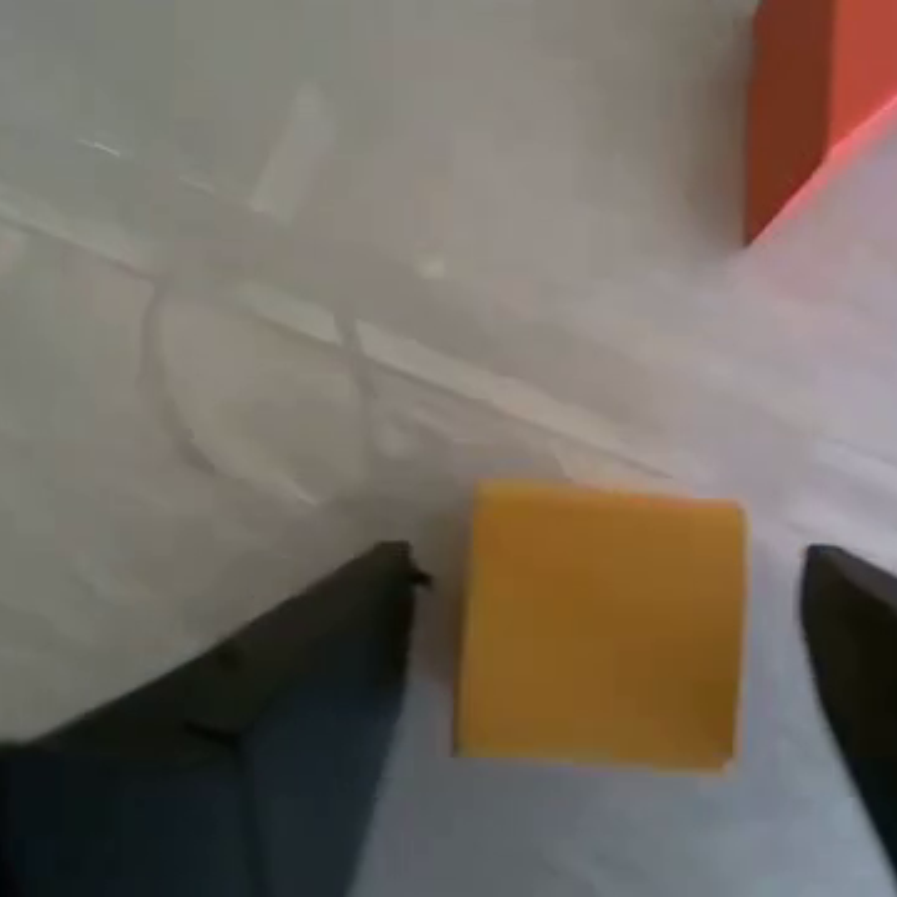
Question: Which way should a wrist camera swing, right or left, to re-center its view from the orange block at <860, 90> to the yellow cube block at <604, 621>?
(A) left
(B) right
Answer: A

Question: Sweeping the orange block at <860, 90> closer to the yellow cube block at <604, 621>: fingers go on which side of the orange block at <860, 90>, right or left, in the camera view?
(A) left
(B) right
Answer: B

